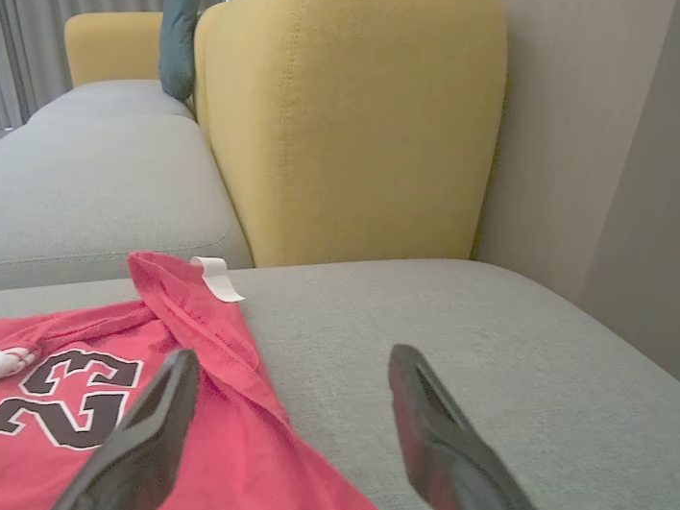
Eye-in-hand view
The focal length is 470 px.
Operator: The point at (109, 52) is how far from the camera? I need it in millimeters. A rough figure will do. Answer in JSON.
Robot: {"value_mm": 2513}
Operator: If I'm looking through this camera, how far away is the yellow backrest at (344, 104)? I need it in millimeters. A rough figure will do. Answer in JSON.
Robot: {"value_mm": 569}
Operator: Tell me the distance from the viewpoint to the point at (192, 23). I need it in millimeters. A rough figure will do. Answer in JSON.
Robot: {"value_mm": 1704}
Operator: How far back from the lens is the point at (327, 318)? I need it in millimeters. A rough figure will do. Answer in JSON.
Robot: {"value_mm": 398}
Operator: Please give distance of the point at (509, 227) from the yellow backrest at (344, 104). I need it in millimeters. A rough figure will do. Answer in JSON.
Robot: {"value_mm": 276}
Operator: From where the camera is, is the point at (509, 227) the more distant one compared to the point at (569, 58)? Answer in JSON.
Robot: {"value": true}
